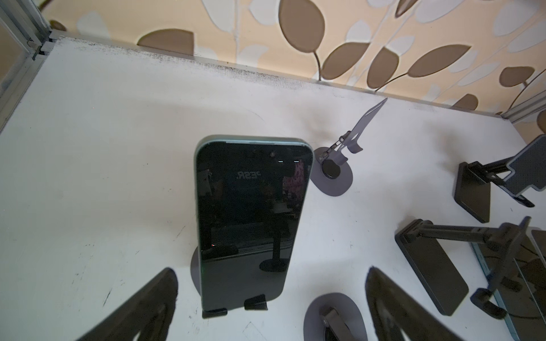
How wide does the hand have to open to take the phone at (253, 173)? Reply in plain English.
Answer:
Side to side, the width of the phone at (253, 173) is about 6.9 centimetres.
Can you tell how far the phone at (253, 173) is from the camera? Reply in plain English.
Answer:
The phone at (253, 173) lies at roughly 11.2 centimetres from the camera.
